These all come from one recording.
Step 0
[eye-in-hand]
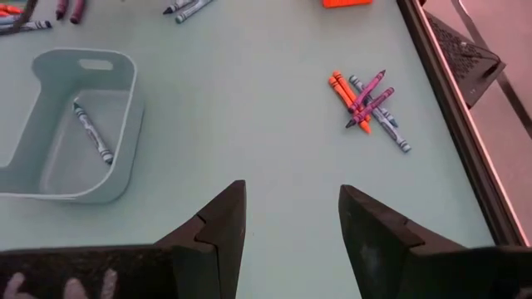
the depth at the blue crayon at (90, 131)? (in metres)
The camera is 0.298 m from the blue crayon at (90, 131).

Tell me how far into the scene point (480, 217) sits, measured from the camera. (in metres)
It's 0.311 m away.

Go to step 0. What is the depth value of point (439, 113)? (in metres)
It's 0.363 m away.

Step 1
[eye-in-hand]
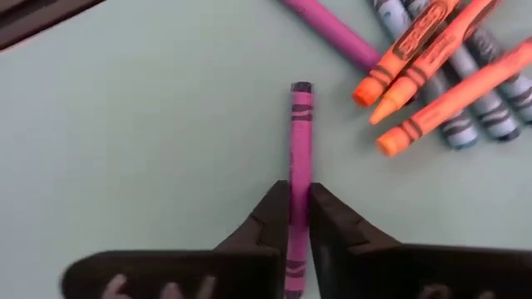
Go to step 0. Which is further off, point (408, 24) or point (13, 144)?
Point (408, 24) is further away.

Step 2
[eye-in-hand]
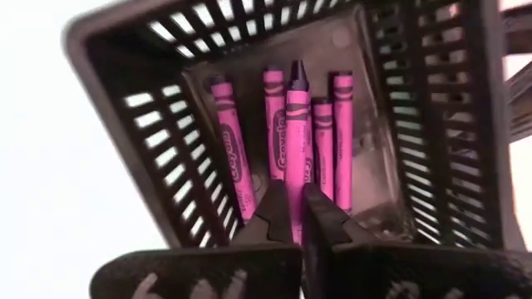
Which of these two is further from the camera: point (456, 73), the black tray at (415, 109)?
That's the black tray at (415, 109).

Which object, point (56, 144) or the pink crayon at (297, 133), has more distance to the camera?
Point (56, 144), I'd say.

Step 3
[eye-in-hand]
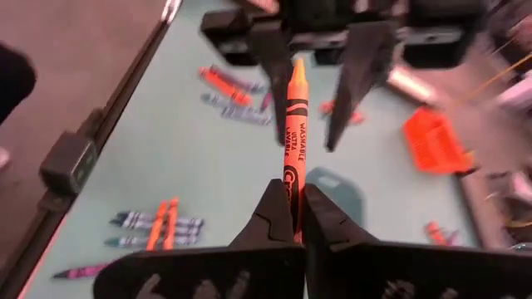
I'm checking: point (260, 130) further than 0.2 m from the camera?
Yes

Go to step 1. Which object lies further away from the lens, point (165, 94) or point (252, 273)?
That would be point (165, 94).

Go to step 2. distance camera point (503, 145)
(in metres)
Roughly 0.087 m.

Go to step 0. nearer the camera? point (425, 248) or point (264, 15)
Looks like point (425, 248).

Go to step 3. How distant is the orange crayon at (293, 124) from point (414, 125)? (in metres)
It comes to 0.641 m.

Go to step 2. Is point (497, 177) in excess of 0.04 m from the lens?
Yes

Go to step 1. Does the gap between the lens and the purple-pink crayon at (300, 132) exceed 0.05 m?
Yes

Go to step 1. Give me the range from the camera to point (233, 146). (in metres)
I'd estimate 0.094 m.

